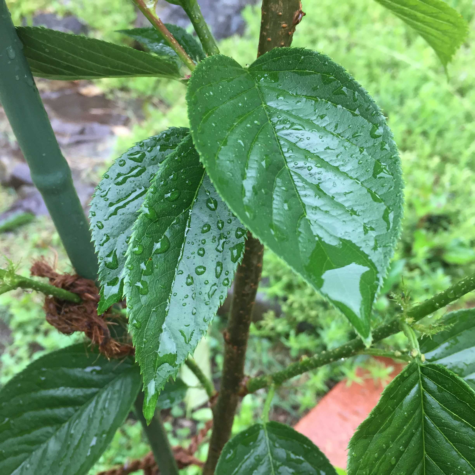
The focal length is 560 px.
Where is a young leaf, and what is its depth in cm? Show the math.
Pixel: (303, 166)
Edges: (220, 55), (370, 340)
Size in pixels = sqrt((370 - 220)^2 + (340 - 55)^2) = 322 px
True size ≈ 10.5 cm
Depth = focal length * true size / size in pixels = 560 * 10.5 / 322 = 18.3 cm
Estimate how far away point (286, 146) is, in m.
0.185
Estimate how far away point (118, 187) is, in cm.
21.3
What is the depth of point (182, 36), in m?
0.245
